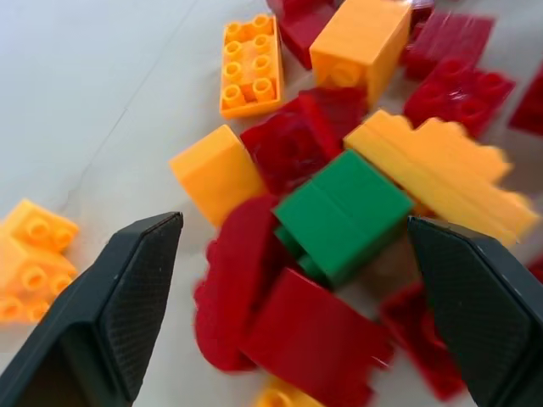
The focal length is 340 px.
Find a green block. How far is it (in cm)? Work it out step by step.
Pixel: (344, 214)
Endpoints: (305, 252), (382, 175)
Size in the image = √((382 − 305)² + (252 − 175)²) = 109 px
True size ≈ 3.6 cm
Depth = focal length × true size / size in the image = 340 × 3.6 / 109 = 11.2 cm
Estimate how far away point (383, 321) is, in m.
0.109
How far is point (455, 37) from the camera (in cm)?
14.4
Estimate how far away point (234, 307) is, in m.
0.109
